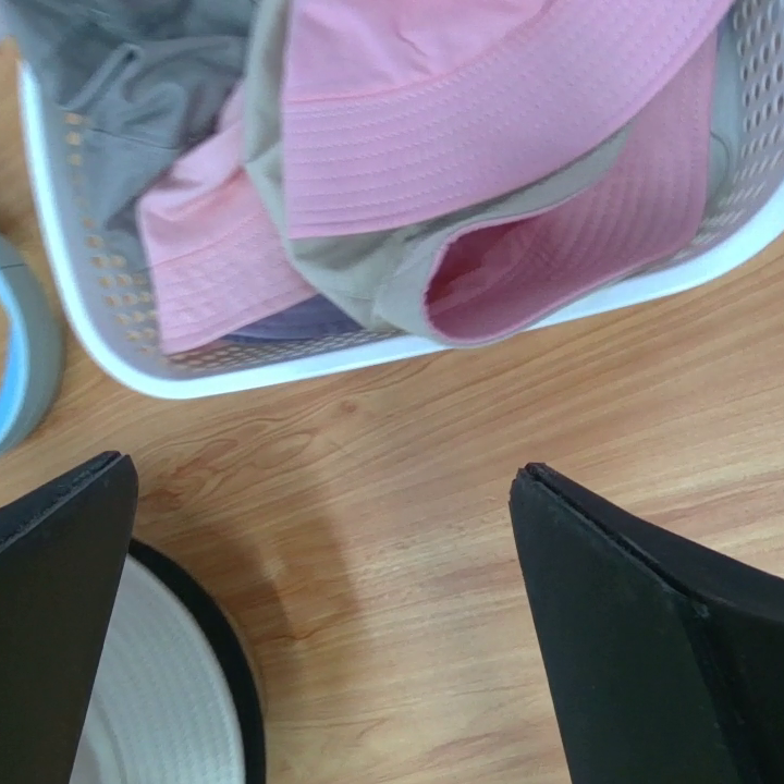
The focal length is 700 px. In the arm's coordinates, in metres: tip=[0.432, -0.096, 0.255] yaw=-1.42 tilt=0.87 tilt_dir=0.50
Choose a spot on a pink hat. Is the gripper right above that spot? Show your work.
Pink hat: at (453, 96)
Going straight down, the gripper lands at: (500, 385)
Offset right in the picture ≈ -0.009 m
Offset up in the picture ≈ 0.130 m
Picture right, in the arm's axes = (cos(yaw), sin(yaw)) = (cos(-1.42), sin(-1.42)) = (0.150, -0.989)
Picture up, in the arm's axes = (-sin(yaw), cos(yaw)) = (0.989, 0.150)
Move = offset right · picture right + offset up · picture up = -0.009 · (0.150, -0.989) + 0.130 · (0.989, 0.150) = (0.127, 0.028) m
New position = tip + move = (0.432, -0.096) + (0.127, 0.028) = (0.559, -0.068) m
Length of the move = √(0.127² + 0.028²) = 0.130 m
Lined up (within 0.02 m)? 0.130 ≥ 0.02, so no
